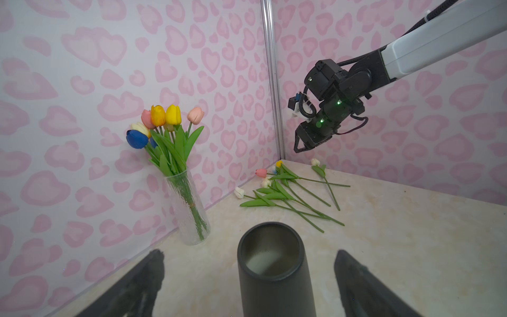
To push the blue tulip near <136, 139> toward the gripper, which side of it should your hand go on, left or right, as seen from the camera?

left

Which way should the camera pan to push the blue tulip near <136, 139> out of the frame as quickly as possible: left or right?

right

